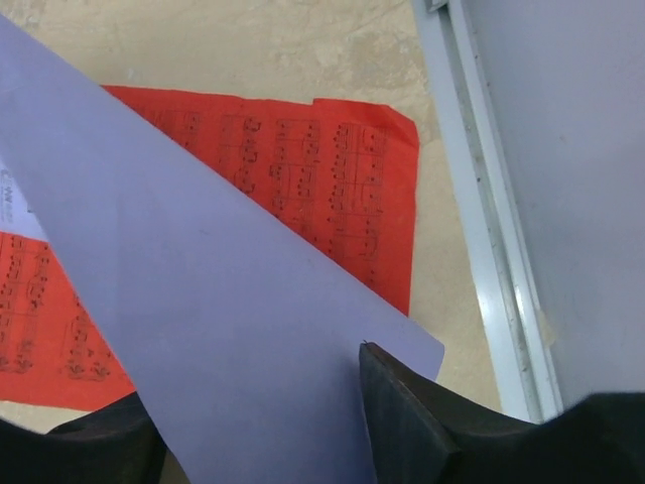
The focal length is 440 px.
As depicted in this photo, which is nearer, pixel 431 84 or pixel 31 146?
pixel 31 146

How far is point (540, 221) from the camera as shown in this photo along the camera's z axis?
0.998ft

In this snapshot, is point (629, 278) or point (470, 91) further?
point (470, 91)

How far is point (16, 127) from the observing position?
0.115 m

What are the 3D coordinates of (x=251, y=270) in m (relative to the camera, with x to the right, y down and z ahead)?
(-0.023, 0.009, 0.139)

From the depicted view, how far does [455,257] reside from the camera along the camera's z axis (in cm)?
28.2

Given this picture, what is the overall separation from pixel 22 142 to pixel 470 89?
0.965 feet

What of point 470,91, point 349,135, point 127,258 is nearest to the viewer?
point 127,258

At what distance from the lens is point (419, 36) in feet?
1.015

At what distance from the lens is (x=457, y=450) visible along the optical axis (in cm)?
6.1

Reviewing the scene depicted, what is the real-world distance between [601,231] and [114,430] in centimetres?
27.3

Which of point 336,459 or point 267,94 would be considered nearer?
point 336,459

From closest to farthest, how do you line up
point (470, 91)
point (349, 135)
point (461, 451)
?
point (461, 451) → point (349, 135) → point (470, 91)

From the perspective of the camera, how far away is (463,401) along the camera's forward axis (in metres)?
0.089

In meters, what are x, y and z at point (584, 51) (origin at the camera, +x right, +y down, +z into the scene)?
(0.145, -0.105, 0.250)

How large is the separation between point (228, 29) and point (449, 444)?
30.2 cm

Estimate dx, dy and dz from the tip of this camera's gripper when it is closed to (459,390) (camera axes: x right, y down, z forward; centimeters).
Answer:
(9.3, 5.3, 12.4)

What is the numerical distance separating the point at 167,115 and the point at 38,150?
0.181 metres

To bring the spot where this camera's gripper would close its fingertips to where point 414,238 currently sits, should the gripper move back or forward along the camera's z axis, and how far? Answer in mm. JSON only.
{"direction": "forward", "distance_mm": 137}

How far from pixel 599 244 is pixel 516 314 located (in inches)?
2.65

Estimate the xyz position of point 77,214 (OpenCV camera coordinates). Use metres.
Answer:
(-0.065, -0.007, 0.112)

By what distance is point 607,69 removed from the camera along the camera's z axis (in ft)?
0.774

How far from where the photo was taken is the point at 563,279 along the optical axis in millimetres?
293

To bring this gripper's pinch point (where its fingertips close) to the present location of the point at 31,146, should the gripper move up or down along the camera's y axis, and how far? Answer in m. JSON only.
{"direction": "up", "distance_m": 0.064}

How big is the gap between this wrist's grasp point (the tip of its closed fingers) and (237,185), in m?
0.161

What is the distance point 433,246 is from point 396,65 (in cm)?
12.5

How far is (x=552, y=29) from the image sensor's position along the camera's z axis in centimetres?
27.1
